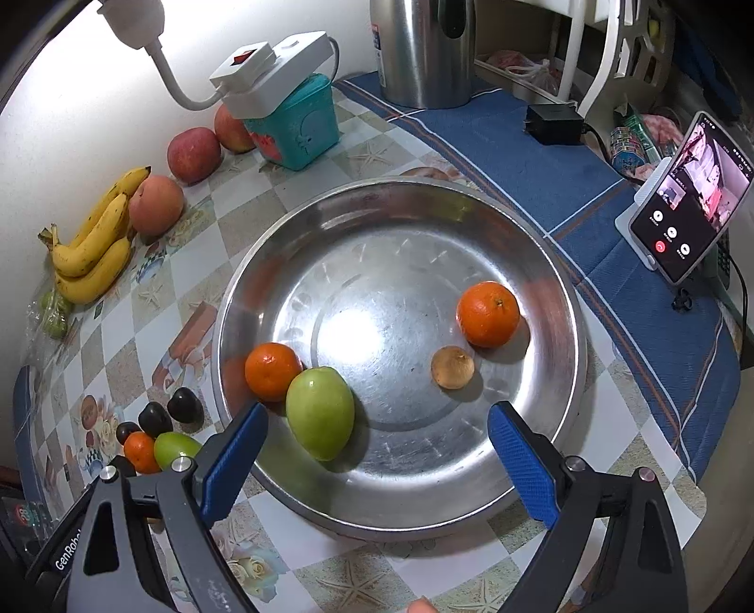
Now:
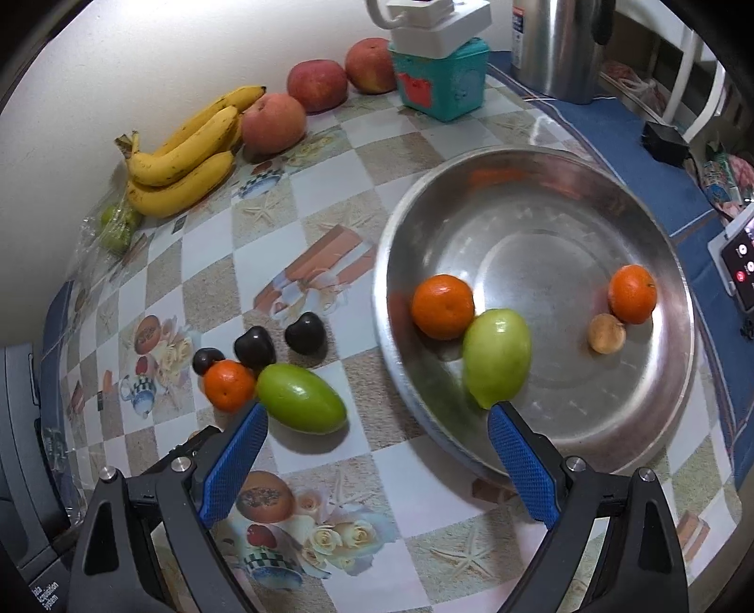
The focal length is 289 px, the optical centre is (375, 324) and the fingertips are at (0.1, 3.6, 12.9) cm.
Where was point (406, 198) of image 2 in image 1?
[237, 272]
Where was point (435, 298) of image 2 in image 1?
[254, 368]
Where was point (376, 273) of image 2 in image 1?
[213, 351]
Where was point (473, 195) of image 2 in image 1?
[308, 246]
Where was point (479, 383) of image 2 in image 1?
[301, 440]
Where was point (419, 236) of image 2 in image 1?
[253, 304]
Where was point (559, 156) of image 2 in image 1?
[391, 183]
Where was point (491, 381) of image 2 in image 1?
[308, 438]
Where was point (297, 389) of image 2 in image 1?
[179, 452]
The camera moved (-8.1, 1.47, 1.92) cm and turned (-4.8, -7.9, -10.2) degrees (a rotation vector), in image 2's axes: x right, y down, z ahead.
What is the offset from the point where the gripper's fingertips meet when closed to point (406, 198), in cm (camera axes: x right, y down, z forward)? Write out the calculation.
Match in image 1: (237, 272)
Lens distortion: too large to triangulate
Depth ≈ 16.8 cm
Right of the camera ≈ 2.0 cm
Down from the camera ≈ -7.9 cm
Offset = (right, down, depth) - fingertips = (2.0, -7.9, 16.8) - (0.1, 3.6, 12.9) = (1.9, -11.5, 3.9) cm
Would the fingertips close on that exact spot? no
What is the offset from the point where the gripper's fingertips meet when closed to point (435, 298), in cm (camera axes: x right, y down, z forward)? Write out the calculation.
Match in image 1: (254, 368)
Lens distortion: small
Without the rotation = (254, 368) rotated by (4.8, 7.9, 10.2) degrees = (296, 325)
Parallax in x = 296 - 435 = -139 px
Pixels from centre = 296 - 375 = -79 px
Depth = (focal length * move right - pixels from centre * move ahead) / parallax = (289 * (-8.1) - (-79) * 1.92) / (-139) = (-2340.9 - (-151.68)) / (-139) = -2189.22 / (-139) = 15.7 cm
Right of the camera = (x - centre x) * depth / focal length = (435 - 375) * 15.7 / 289 = 3.3 cm
Down from the camera = (y - centre y) * depth / focal length = (298 - 324) * 15.7 / 289 = -1.4 cm
Offset = (right, down, depth) - fingertips = (3.3, -1.4, 15.7) - (0.1, 3.6, 12.9) = (3.2, -5.0, 2.8) cm
Would the fingertips close on that exact spot? no
